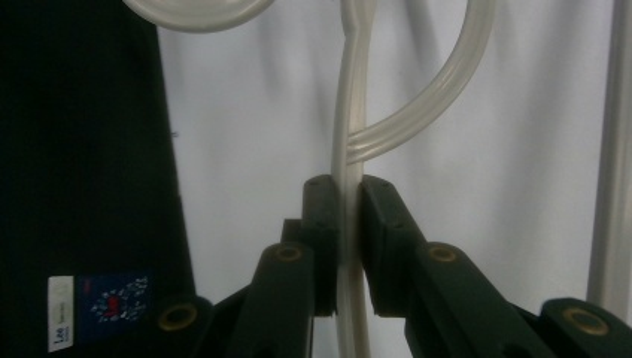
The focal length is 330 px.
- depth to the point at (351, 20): 10 centimetres.
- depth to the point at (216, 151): 17 centimetres.
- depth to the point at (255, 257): 16 centimetres.
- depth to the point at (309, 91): 16 centimetres.
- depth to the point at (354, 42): 10 centimetres.
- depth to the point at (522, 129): 15 centimetres.
